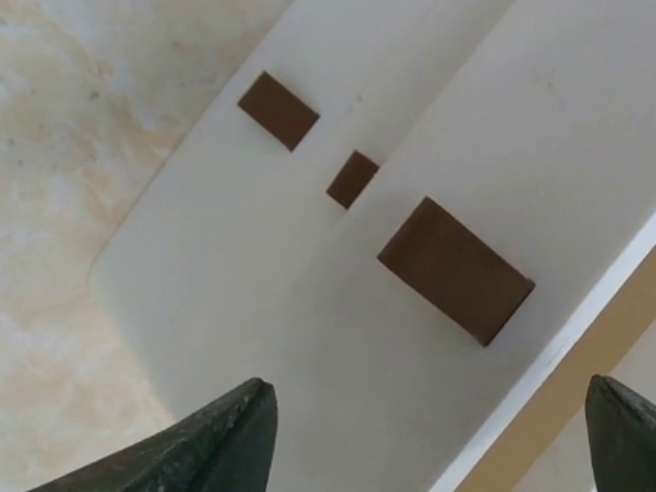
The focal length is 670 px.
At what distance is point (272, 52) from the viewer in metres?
0.331

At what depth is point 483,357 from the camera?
172 millimetres

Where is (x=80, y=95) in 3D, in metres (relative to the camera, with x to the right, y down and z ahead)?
(-0.101, -0.062, 0.305)

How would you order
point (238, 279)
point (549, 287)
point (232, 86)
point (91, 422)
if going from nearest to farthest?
point (549, 287)
point (238, 279)
point (232, 86)
point (91, 422)

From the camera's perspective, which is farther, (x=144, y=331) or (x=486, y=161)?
(x=144, y=331)

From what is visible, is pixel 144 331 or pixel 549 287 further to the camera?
pixel 144 331

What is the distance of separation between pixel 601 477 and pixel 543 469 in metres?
0.067

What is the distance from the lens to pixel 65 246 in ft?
1.115

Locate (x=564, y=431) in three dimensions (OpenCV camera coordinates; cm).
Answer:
(7.0, 5.5, 18.6)

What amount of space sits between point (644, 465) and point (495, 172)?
108mm

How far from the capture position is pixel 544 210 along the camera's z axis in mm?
174

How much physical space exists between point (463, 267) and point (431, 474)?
5.7 centimetres

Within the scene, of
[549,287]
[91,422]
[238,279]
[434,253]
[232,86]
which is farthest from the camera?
[91,422]

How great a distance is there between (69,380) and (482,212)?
11.11 inches

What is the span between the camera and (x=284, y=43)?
1.079ft

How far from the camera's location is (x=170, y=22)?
1.013ft

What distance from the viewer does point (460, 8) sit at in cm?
27.9

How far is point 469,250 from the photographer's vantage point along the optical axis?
0.603 feet

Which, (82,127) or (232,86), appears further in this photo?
(232,86)

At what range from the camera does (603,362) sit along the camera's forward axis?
0.618 feet

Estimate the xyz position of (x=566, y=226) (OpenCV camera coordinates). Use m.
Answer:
(0.063, -0.006, 0.169)

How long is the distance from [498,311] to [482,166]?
46mm
